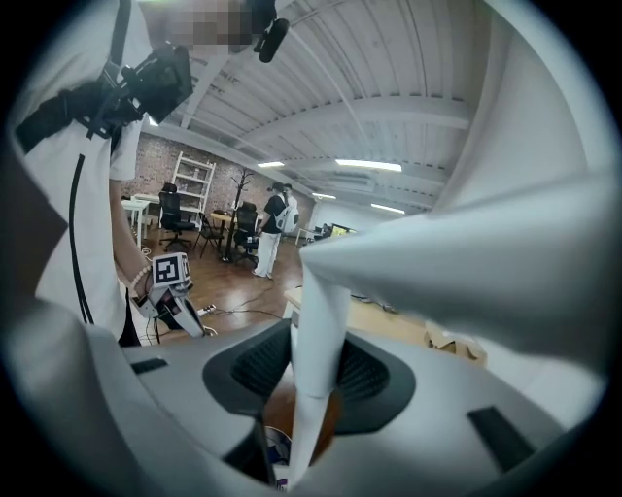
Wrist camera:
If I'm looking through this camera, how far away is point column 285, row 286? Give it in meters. about 2.36 m
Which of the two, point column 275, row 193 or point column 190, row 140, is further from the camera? point column 190, row 140
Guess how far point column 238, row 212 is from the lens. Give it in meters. about 2.62 m
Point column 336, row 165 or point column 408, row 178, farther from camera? point column 336, row 165
